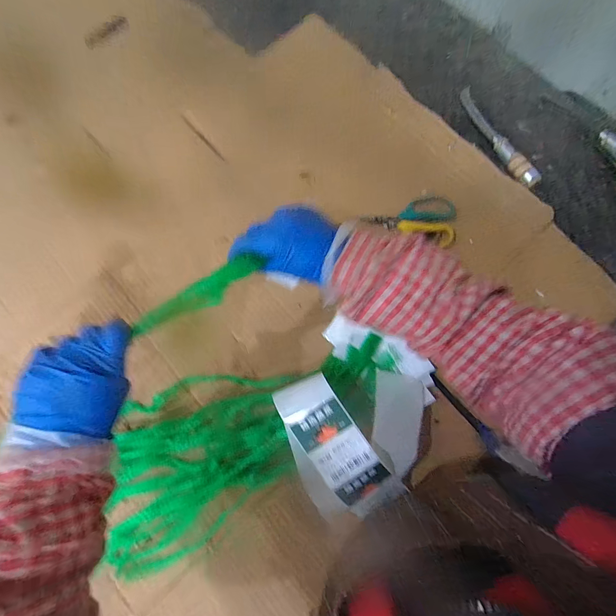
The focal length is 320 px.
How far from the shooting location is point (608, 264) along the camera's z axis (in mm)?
481

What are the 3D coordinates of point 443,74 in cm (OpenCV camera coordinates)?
(23.1, -39.8, 54.6)

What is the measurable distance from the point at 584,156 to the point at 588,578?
581mm

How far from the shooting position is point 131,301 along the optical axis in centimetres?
46.2

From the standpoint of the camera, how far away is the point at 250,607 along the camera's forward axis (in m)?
0.381

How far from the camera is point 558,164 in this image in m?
0.502

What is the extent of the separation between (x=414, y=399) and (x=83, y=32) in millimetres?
833

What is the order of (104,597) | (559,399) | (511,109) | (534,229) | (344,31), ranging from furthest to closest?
(344,31) → (511,109) → (534,229) → (104,597) → (559,399)

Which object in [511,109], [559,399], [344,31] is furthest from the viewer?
[344,31]

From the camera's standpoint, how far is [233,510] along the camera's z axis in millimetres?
396

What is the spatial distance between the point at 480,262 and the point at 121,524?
0.602m

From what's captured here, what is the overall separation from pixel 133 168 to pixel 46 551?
0.480 m

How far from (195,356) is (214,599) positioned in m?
0.291

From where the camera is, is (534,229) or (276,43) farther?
(276,43)

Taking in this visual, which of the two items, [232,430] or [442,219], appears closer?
[232,430]

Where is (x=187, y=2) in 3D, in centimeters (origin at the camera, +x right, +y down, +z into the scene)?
(-22.3, -56.2, 59.0)

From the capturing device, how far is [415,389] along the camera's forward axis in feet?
1.347

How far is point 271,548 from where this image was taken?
0.394 metres

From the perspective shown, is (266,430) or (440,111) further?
(440,111)

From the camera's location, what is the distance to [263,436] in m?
0.394

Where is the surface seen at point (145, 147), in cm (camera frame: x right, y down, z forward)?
(-25.3, -25.1, 49.9)

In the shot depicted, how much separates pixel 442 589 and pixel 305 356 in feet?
0.942

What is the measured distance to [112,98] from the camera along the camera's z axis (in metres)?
0.527
